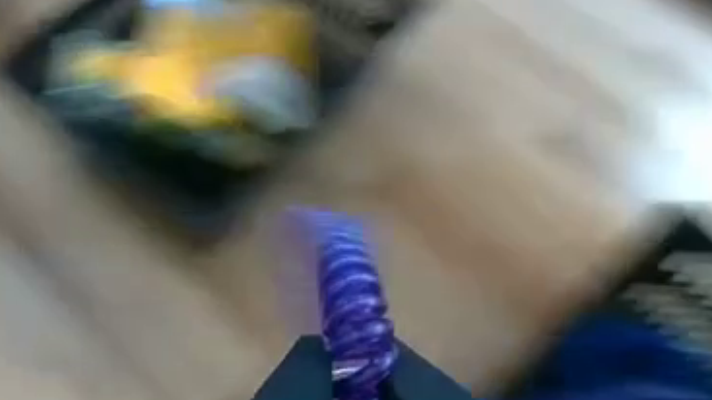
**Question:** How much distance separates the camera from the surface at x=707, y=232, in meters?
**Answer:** 0.300 m

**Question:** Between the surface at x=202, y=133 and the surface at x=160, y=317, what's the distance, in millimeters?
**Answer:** 78 mm

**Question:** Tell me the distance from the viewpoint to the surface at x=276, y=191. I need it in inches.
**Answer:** 11.3 in

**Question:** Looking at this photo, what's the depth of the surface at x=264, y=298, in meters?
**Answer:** 0.259 m

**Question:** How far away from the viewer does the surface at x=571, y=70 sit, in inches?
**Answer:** 14.2 in

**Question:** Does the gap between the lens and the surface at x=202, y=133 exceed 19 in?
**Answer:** No

